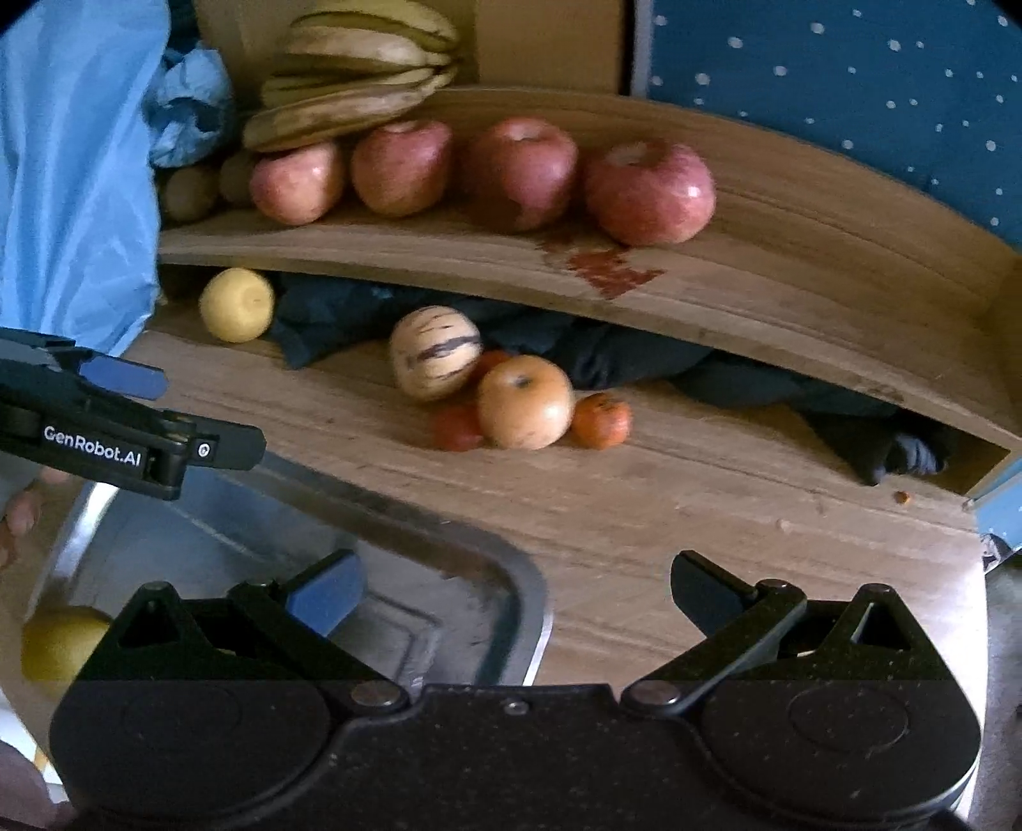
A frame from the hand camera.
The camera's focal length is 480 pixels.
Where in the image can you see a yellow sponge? not in the image
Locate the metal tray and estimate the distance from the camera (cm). (448, 550), 21.3 centimetres
